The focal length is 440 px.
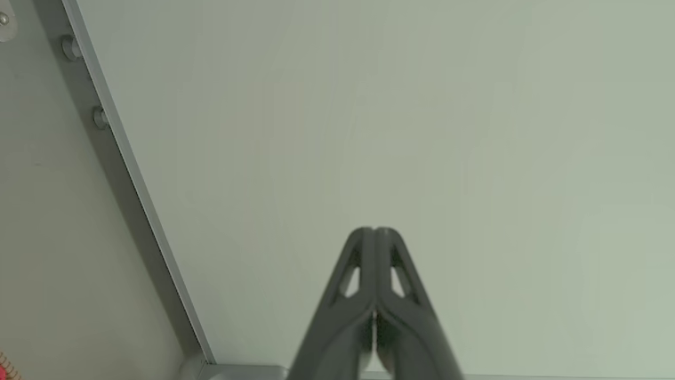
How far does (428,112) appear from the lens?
0.588 meters

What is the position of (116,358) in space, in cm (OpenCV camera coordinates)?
(-37.2, 28.3, 72.3)

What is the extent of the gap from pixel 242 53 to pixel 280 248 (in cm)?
31.7

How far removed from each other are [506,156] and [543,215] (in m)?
0.118

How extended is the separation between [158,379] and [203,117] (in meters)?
0.535

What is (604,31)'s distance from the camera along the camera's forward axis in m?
0.500

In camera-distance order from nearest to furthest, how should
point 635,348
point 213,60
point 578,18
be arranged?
point 578,18 → point 213,60 → point 635,348

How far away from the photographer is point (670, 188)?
22.58 inches

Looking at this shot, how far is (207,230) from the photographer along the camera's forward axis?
2.419 ft

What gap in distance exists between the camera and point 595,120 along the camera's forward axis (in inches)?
21.70

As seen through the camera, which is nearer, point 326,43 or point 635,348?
point 326,43

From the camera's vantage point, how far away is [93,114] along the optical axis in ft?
2.336

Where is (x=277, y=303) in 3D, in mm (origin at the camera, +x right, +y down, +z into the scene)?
(-111, 210, 800)

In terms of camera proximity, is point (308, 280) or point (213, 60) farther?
point (308, 280)

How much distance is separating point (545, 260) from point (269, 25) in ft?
1.772

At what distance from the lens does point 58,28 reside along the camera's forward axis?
2.130 feet

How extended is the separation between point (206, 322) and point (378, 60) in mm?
601

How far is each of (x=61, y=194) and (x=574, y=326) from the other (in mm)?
861

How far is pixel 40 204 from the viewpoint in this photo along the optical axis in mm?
604

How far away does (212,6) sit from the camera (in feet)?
1.849

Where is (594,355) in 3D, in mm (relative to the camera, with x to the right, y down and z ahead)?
(483, 310, 761)

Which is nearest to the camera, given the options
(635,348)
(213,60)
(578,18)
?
(578,18)

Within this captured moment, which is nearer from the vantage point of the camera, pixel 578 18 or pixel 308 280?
pixel 578 18
